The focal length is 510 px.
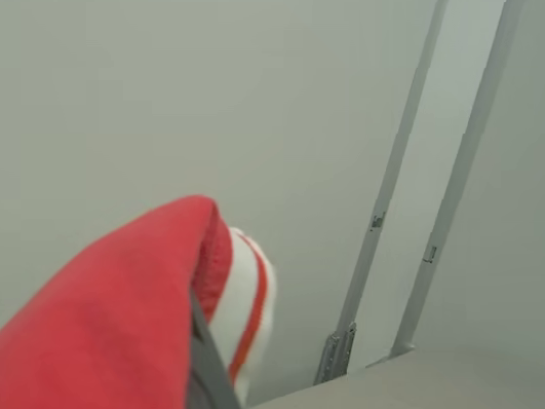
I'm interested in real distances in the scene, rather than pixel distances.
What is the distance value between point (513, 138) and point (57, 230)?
29.91 inches

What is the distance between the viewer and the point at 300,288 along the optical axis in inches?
38.17

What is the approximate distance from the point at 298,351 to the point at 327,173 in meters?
0.38

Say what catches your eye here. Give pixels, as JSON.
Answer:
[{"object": "red jersey", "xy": [70, 384]}]

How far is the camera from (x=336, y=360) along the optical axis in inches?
41.96

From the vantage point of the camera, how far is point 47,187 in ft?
1.72

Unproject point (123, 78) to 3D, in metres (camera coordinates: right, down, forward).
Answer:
(-0.168, -0.144, 0.558)

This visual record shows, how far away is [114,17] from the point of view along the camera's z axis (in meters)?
0.53

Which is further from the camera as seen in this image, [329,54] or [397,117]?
[397,117]

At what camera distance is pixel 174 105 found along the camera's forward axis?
62.3 cm

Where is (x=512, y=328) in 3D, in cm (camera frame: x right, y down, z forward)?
(39.4, 21.1, 94.1)

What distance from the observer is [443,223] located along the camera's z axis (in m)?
1.01

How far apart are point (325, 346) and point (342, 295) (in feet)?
0.38

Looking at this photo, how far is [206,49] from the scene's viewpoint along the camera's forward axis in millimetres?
634

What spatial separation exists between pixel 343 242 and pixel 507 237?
266mm

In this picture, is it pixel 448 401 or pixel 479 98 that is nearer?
pixel 448 401

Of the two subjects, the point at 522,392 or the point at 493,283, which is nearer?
the point at 522,392

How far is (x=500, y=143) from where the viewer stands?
3.136ft
